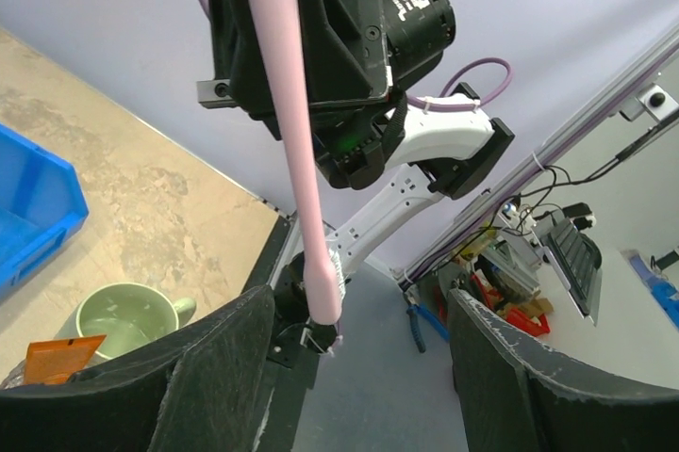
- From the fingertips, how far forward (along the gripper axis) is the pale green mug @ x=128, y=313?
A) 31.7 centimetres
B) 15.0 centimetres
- B)
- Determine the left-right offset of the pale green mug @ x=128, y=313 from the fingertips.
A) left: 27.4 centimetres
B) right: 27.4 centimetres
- A)
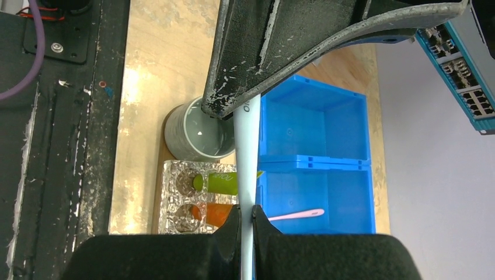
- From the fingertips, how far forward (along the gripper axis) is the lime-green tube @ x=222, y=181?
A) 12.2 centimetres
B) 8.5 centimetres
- A)
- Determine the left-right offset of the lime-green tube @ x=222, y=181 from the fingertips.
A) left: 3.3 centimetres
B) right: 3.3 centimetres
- A)
